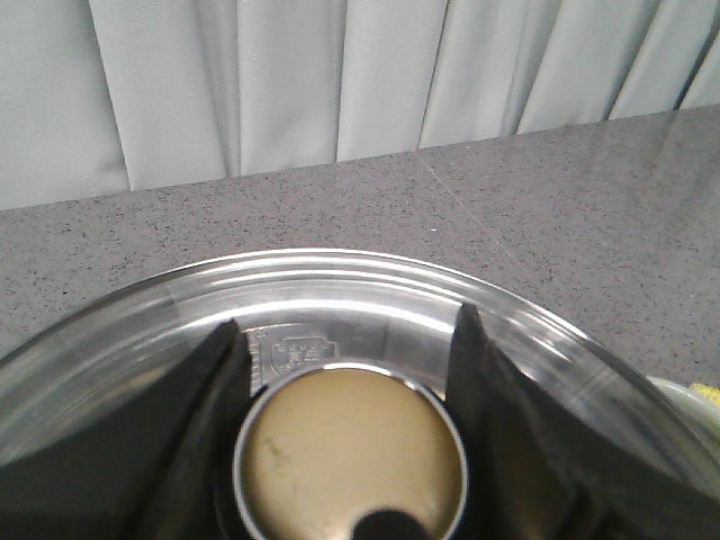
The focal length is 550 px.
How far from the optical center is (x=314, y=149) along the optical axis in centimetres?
53.3

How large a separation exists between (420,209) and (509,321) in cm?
29.4

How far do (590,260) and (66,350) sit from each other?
0.399 meters

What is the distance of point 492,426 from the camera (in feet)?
0.315

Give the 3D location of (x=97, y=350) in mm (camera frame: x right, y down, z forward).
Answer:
(-86, 34, 181)

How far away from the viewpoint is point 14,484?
0.063m

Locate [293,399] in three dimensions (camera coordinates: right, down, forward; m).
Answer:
(-0.012, 0.028, 0.101)

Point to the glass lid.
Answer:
[338, 281]

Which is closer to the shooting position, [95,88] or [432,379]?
[432,379]

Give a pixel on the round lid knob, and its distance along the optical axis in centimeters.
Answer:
(349, 449), 9.4 centimeters

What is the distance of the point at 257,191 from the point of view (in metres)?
0.490

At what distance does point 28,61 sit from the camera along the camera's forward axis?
1.242ft

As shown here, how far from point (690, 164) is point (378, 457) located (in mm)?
635

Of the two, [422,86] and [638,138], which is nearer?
[422,86]

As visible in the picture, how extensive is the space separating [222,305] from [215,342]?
0.101 meters

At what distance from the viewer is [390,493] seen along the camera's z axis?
0.088 metres

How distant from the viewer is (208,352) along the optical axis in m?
0.102

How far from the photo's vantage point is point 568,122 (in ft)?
2.138

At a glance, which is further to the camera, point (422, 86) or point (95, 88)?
point (422, 86)
